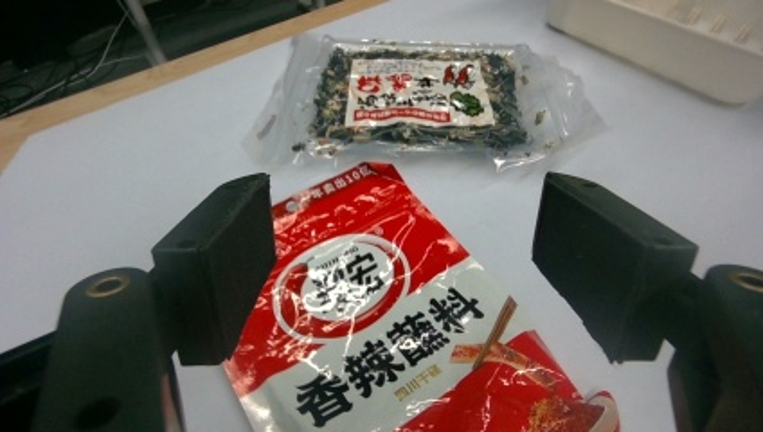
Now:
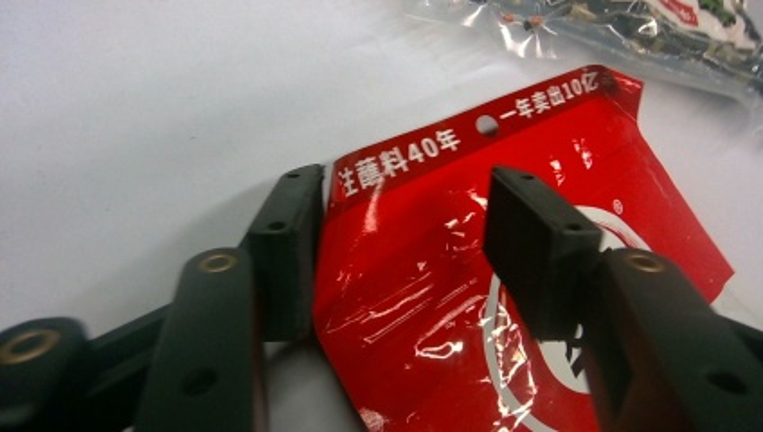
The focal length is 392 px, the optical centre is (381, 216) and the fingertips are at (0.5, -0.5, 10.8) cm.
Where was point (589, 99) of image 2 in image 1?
[366, 179]
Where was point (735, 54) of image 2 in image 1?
[469, 132]
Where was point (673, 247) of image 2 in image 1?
[420, 246]
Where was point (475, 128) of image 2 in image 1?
[285, 208]
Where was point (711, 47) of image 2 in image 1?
[451, 132]
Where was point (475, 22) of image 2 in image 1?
[298, 161]
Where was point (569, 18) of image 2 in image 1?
[354, 143]
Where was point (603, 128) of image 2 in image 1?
[375, 192]
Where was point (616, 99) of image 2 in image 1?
[385, 175]
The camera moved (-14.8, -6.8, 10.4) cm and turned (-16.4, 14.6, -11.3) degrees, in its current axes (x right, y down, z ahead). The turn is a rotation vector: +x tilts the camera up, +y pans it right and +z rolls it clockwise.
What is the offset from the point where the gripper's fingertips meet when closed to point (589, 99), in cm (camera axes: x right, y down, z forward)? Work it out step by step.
Match in image 1: (366, 179)
Lens distortion: small
Corrected for the turn = (366, 179) rotated by (16.4, -14.6, 11.3) degrees = (278, 42)
Parallax in x = 278 - 589 = -311 px
Pixels from centre = 278 - 381 = -103 px
Depth = (focal length * move right - pixels from centre * move ahead) / parallax = (392 * (-14.8) - (-103) * 10.4) / (-311) = (-5801.6 - (-1071.2)) / (-311) = -4730.4 / (-311) = 15.2 cm
Right of the camera = (x - centre x) * depth / focal length = (589 - 381) * 15.2 / 392 = 8.1 cm
Down from the camera = (y - centre y) * depth / focal length = (99 - 216) * 15.2 / 392 = -4.5 cm
From the fingertips = (right, down, depth) - fingertips = (8.1, -4.5, 15.2) - (0.5, -0.5, 10.8) = (7.6, -4.0, 4.4) cm
Would closing now pinch that exact spot? no
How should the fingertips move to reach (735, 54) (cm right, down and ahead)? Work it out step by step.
Match in image 1: (469, 132)
Lens distortion: small
Corrected for the turn = (469, 132) rotated by (16.4, -14.6, 11.3) degrees = (399, 19)
Parallax in x = 399 - 735 = -336 px
Pixels from centre = 399 - 381 = 18 px
Depth = (focal length * move right - pixels from centre * move ahead) / parallax = (392 * (-14.8) - 18 * 10.4) / (-336) = (-5801.6 - 187.2) / (-336) = -5988.8 / (-336) = 17.8 cm
Right of the camera = (x - centre x) * depth / focal length = (735 - 381) * 17.8 / 392 = 16.1 cm
Down from the camera = (y - centre y) * depth / focal length = (54 - 216) * 17.8 / 392 = -7.4 cm
From the fingertips = (right, down, depth) - fingertips = (16.1, -7.4, 17.8) - (0.5, -0.5, 10.8) = (15.6, -6.9, 7.0) cm
Would closing now pinch that exact spot? no
